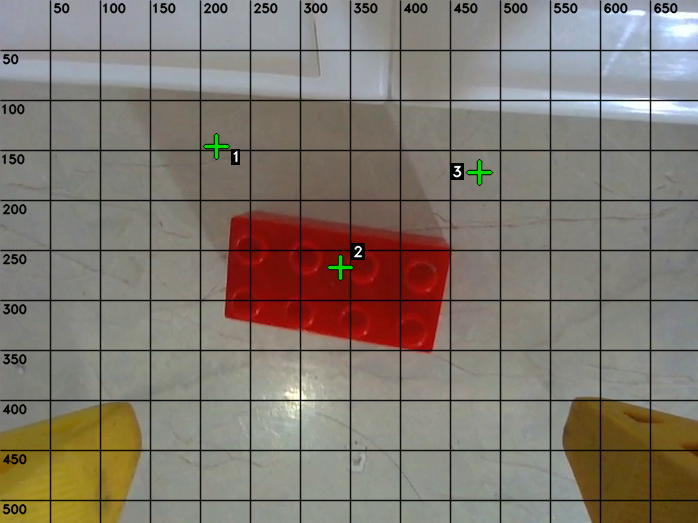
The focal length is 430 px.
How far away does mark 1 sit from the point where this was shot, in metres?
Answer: 0.139 metres.
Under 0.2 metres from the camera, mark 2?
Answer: Yes.
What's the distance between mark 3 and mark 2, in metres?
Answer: 0.052 metres.
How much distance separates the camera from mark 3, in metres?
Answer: 0.130 metres.
